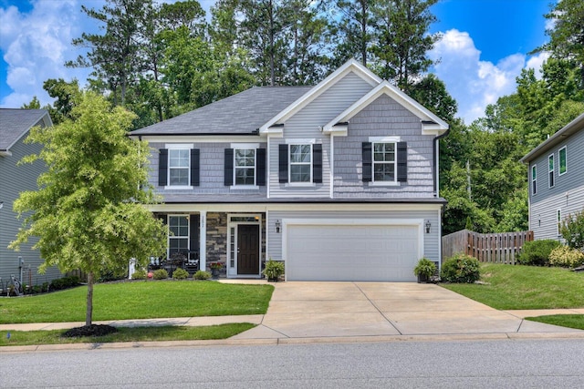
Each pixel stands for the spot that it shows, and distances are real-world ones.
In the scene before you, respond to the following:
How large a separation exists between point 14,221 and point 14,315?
36.1 feet

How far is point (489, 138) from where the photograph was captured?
134 ft

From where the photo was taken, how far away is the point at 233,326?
12016 mm

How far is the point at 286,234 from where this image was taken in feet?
71.8

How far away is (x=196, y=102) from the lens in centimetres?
3853

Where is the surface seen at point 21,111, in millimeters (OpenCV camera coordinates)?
(-11633, -3570, 25641)

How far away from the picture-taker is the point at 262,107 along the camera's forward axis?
84.0ft

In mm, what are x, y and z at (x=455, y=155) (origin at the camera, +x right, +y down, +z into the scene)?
(10643, -2550, 38750)

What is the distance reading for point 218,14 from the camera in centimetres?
4253

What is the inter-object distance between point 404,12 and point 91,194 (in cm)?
3076

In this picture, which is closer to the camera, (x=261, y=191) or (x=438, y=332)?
(x=438, y=332)

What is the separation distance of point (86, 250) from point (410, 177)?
544 inches

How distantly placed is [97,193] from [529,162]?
2551cm

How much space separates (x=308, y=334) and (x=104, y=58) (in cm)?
3623

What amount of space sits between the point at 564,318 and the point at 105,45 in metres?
38.0

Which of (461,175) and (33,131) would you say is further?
(461,175)

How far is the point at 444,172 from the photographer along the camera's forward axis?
123ft

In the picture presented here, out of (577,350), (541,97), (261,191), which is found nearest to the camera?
(577,350)

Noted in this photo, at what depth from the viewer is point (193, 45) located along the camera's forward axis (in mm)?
41781

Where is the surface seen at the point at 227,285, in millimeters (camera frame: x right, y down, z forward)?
(-2058, 2919, 19078)

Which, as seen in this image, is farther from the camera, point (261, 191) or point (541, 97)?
point (541, 97)

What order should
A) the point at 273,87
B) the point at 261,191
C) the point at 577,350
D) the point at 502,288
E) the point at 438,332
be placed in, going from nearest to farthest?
the point at 577,350
the point at 438,332
the point at 502,288
the point at 261,191
the point at 273,87

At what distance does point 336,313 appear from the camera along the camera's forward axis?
14000 millimetres
